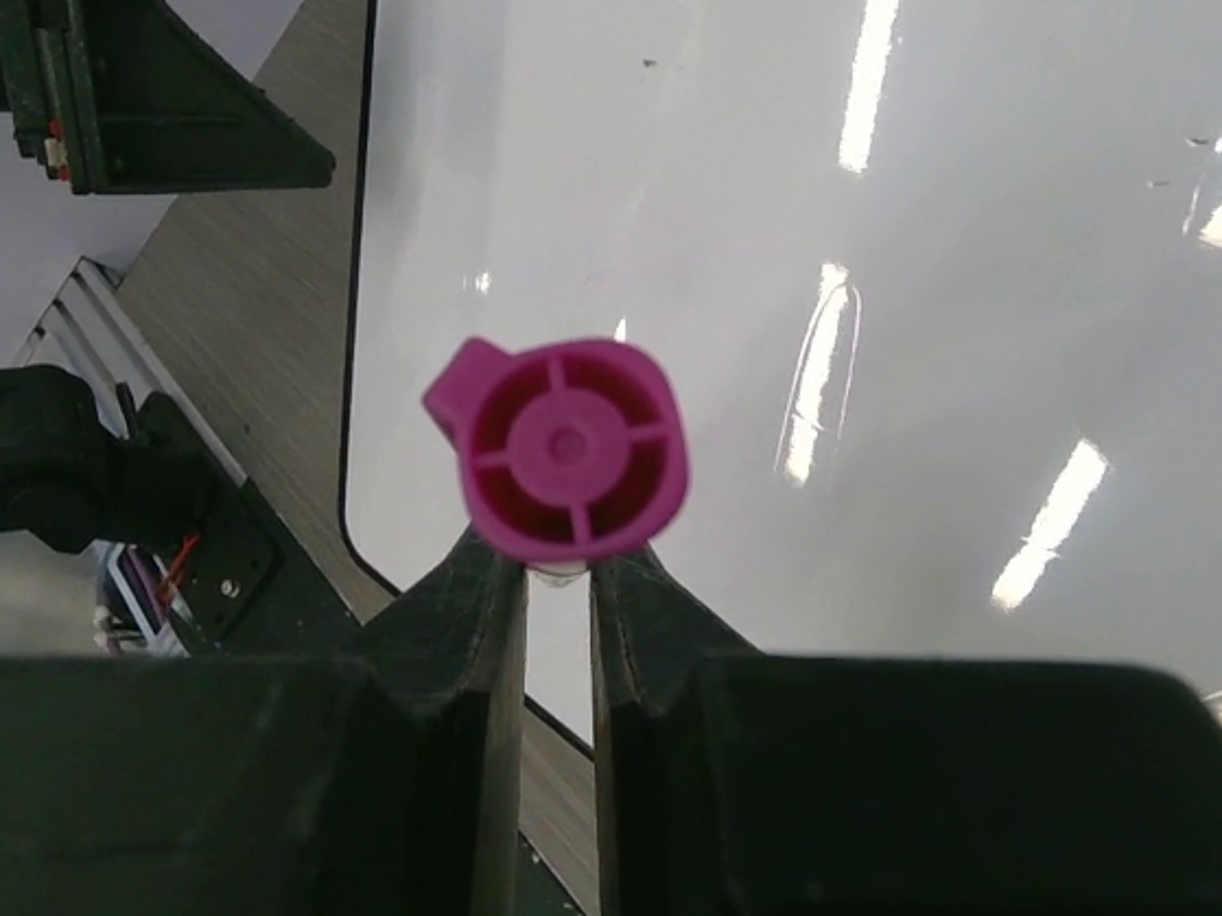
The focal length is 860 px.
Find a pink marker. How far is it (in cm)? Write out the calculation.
Location: (565, 433)
Opposite edges: (457, 451), (685, 451)
Span in the image = 685 - 457 = 228 px
Physical span ≈ 1.8 cm
Distance from the camera = focal length * physical span / span in the image = 860 * 1.8 / 228 = 6.8 cm
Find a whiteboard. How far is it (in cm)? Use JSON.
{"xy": [925, 215], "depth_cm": 22.1}
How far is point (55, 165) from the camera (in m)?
0.288
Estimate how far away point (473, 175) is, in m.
0.325
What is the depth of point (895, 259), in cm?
22.7
